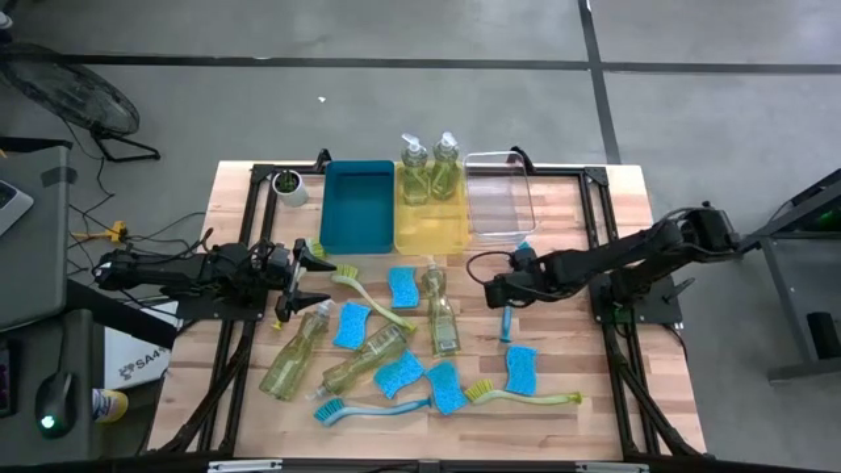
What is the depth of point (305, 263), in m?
0.912
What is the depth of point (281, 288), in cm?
86.4
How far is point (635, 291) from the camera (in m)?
0.881
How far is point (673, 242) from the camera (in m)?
0.665
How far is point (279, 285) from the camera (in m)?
0.860
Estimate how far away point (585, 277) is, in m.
0.746
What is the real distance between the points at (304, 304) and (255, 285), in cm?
10.7
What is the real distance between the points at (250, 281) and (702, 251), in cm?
82.3
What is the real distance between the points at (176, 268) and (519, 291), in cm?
69.5
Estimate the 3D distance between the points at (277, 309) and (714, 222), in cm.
78.2
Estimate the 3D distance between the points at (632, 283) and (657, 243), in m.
0.227
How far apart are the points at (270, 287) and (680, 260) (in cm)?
78.8
